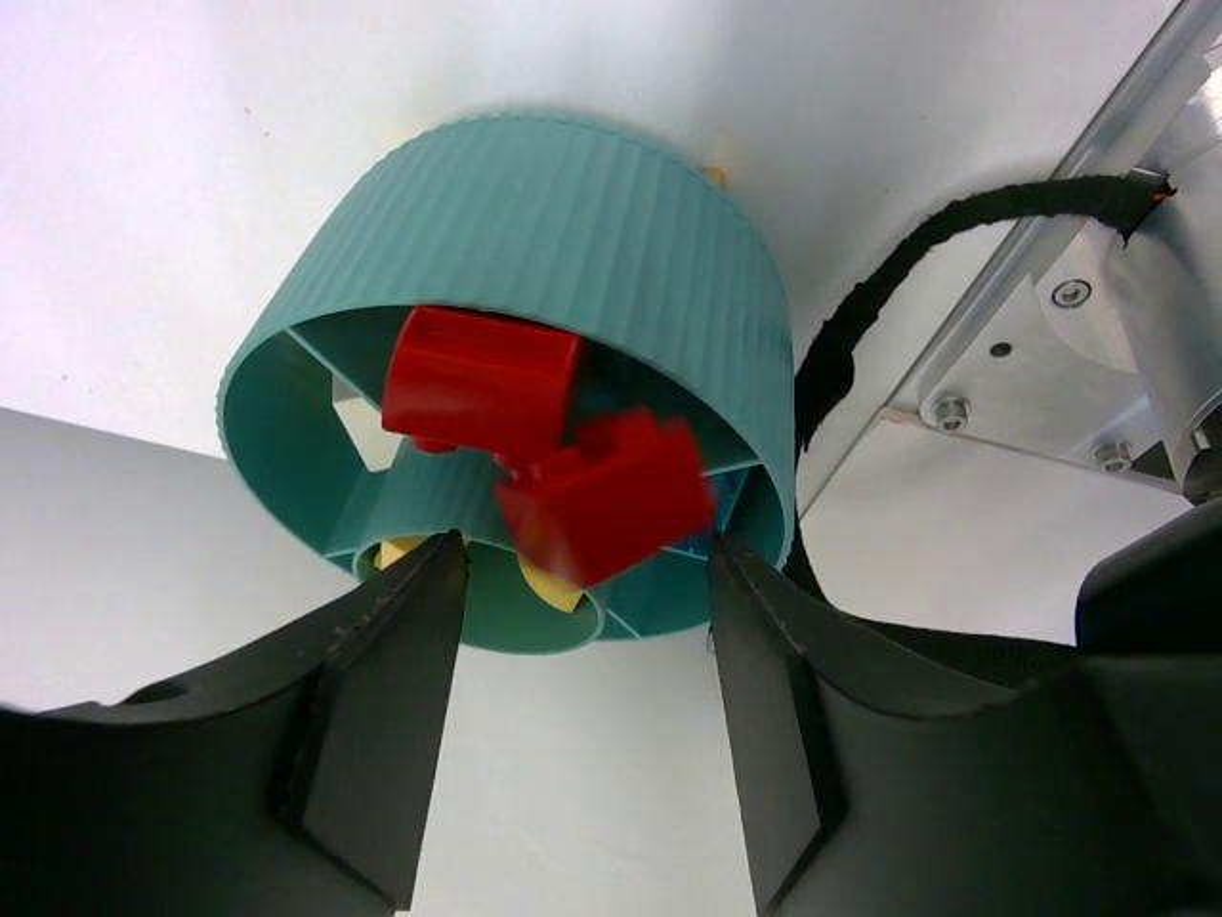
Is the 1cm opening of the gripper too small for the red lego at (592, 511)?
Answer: Yes
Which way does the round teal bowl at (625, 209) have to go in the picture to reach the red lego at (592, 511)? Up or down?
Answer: Down
